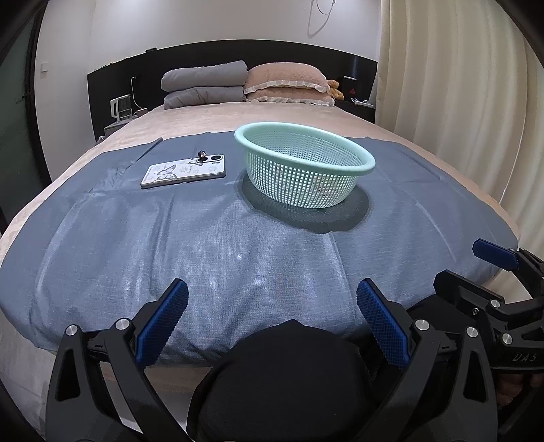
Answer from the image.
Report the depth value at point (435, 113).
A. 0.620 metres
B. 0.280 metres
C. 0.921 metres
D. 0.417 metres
C
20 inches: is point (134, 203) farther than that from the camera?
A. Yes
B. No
B
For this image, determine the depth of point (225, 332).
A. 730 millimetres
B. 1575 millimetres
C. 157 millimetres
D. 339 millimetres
C
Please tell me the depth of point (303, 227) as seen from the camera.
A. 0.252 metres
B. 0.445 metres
A
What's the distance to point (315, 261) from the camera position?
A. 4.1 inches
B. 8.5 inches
B
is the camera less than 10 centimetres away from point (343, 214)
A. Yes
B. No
B
